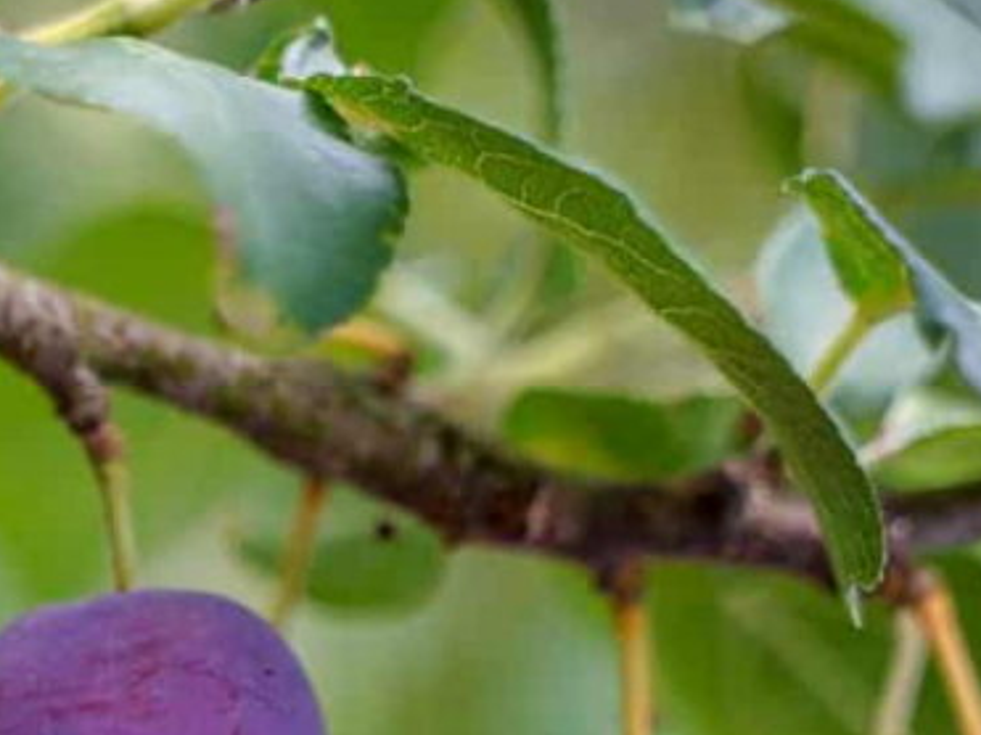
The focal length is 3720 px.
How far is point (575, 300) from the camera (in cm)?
38.7
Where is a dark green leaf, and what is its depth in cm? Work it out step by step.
Pixel: (651, 281)
Edge pixels: (366, 75), (879, 503)
Apparent size = sqrt((879 - 366)^2 + (503 - 75)^2) = 668 px
Actual size ≈ 5.0 cm
Distance from the camera = focal length * actual size / apparent size = 3720 * 5.0 / 668 = 27.8 cm
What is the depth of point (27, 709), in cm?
31.3
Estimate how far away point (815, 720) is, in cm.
38.9
